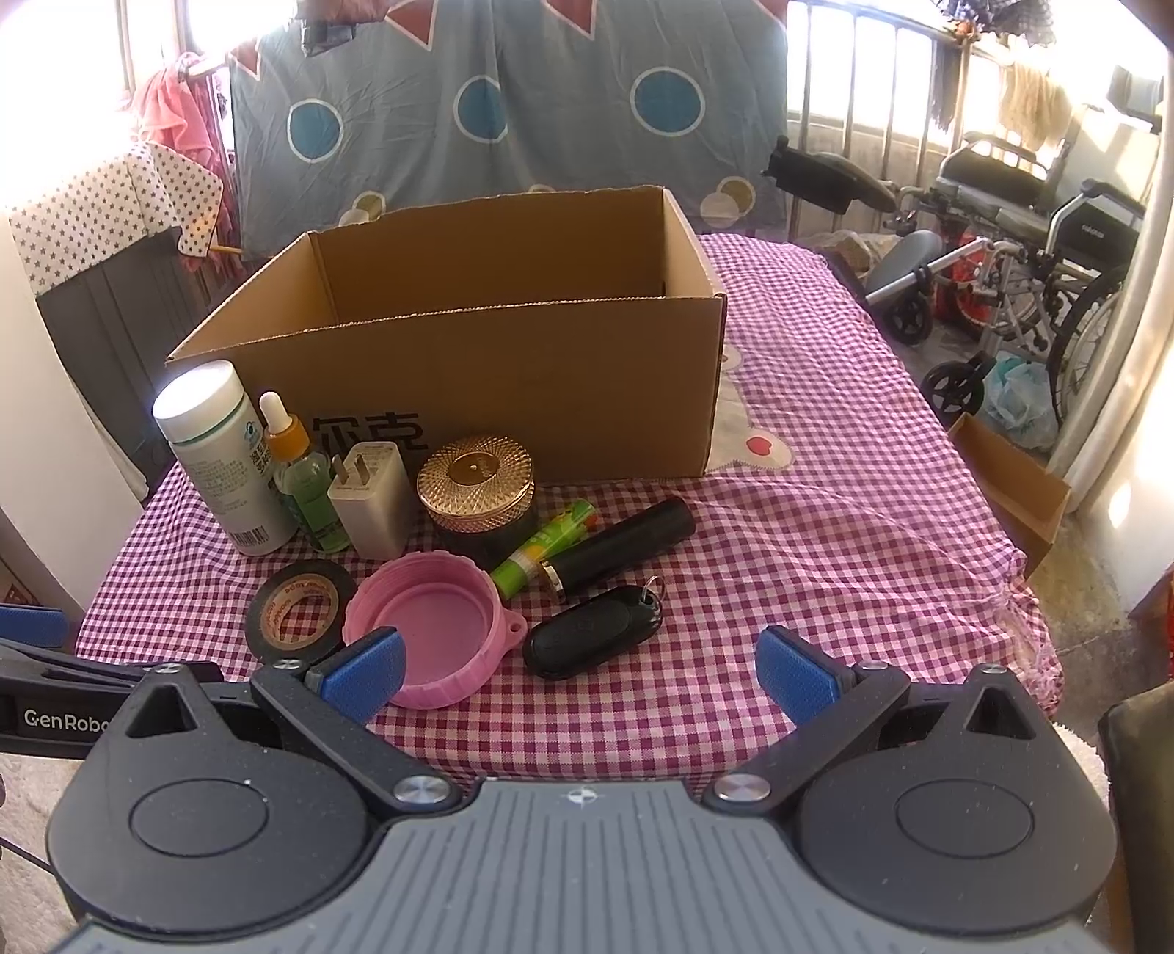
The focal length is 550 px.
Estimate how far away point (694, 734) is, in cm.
19.7
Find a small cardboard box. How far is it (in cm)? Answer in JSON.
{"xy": [1016, 484], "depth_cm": 83.0}
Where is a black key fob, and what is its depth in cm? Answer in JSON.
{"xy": [594, 635], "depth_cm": 22.0}
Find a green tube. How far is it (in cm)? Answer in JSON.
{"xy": [543, 547], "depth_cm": 25.4}
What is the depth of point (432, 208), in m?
0.377
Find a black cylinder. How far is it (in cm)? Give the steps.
Pixel: (624, 547)
Endpoints: (602, 529), (622, 571)
Span in the image = sqrt((622 - 602)^2 + (571 - 529)^2) = 47 px
True span: about 2.1 cm
Depth = focal length * true span / span in the image = 550 * 2.1 / 47 = 24.6 cm
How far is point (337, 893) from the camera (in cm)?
3.6
